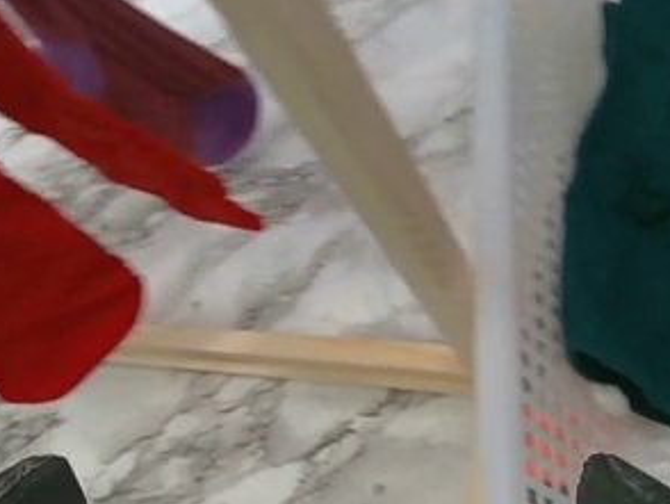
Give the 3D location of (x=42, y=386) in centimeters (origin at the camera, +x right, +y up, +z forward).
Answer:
(-12.1, -5.6, 36.8)

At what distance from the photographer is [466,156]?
49.6cm

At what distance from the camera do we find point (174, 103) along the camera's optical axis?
486mm

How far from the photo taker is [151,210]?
0.58 m

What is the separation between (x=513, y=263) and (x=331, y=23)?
14.1 cm

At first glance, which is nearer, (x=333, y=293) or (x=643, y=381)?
(x=643, y=381)

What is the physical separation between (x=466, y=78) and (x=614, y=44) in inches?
4.36

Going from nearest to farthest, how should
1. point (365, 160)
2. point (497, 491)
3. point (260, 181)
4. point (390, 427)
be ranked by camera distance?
point (365, 160), point (497, 491), point (390, 427), point (260, 181)

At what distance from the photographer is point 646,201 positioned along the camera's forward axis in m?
0.40

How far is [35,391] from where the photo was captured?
368 millimetres

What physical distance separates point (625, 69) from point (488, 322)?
0.550 ft

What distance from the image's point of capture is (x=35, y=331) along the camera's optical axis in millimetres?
351

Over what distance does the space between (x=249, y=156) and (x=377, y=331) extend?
15.9cm

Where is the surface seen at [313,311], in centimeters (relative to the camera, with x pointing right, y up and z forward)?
(-1.2, -3.3, 48.7)

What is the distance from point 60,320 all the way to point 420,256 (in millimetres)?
152

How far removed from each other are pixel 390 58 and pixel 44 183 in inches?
10.15

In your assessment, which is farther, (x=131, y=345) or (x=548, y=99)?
(x=131, y=345)

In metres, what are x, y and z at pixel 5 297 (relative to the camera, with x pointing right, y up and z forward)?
(-0.123, -0.017, 0.336)

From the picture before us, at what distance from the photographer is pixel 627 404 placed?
36.2 centimetres

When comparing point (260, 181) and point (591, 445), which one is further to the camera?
point (260, 181)

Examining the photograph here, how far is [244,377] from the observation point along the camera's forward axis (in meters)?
0.48

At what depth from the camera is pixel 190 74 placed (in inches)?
19.20

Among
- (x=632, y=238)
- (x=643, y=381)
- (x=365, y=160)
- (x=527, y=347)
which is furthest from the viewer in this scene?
(x=632, y=238)
